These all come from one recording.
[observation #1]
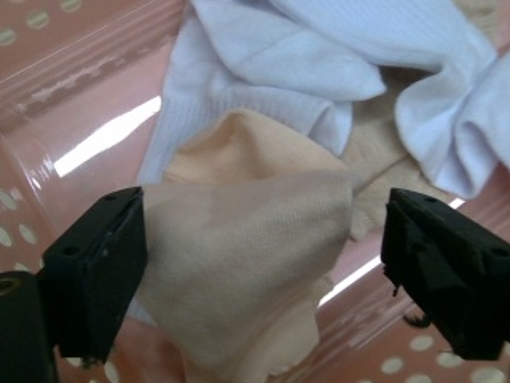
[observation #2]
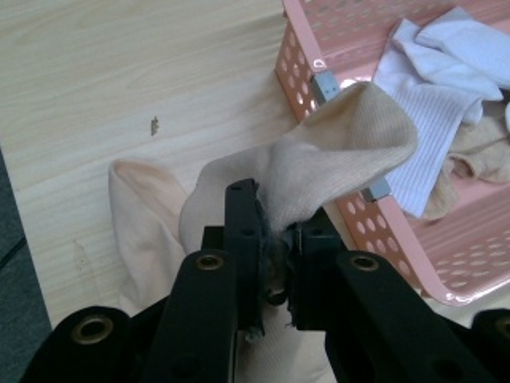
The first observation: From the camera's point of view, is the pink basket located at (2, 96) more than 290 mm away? no
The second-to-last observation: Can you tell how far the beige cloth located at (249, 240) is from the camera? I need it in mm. 92
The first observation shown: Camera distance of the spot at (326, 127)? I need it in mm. 129
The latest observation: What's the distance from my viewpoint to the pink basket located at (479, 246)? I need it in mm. 259
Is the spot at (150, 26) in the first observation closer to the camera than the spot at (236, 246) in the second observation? no
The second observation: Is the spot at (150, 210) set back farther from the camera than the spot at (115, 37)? no
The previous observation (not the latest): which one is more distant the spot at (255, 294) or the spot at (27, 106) spot at (27, 106)
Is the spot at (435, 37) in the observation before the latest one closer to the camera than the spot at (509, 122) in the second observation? yes
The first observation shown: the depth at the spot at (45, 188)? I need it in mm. 147
